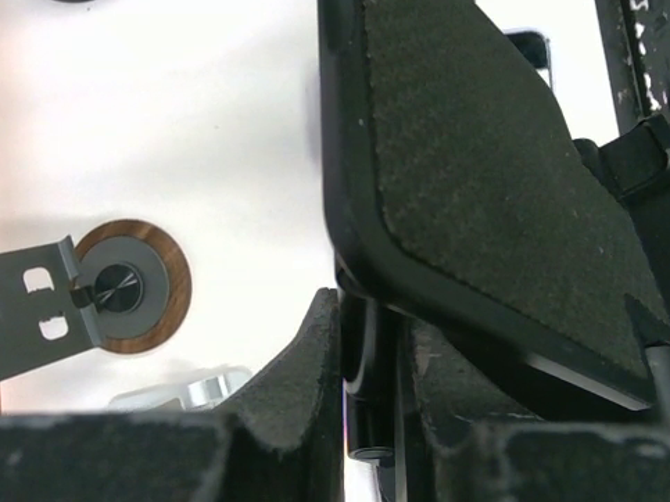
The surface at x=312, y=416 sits 7.5 cm from the camera.
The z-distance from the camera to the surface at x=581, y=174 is 11.1 cm.
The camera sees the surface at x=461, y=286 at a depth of 6.5 cm.
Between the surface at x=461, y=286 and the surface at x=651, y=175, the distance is 8.7 cm.
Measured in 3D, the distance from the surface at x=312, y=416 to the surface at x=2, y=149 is 45.8 cm.
